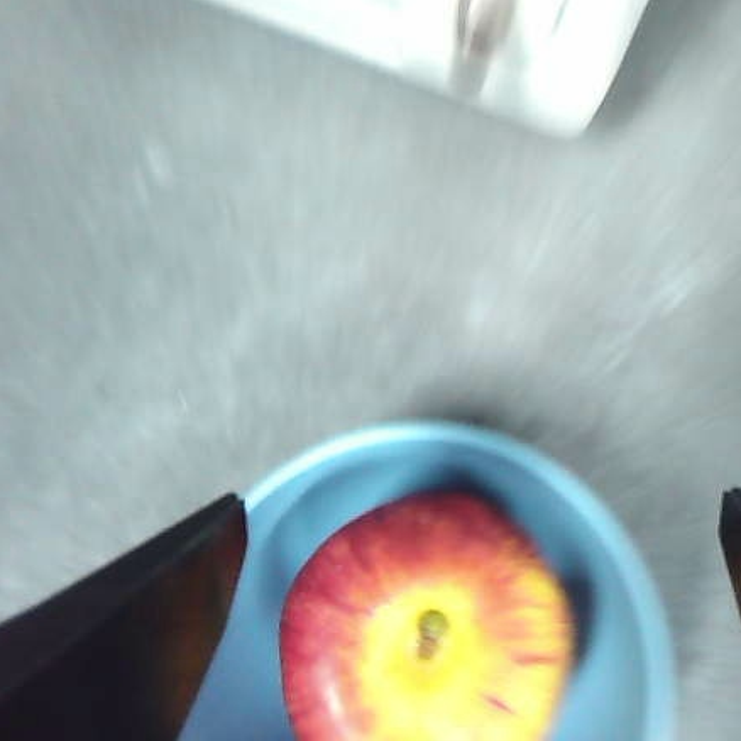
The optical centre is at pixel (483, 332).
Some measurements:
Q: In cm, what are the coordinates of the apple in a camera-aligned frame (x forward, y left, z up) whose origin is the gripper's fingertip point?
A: 4.5, 1.3, -3.6
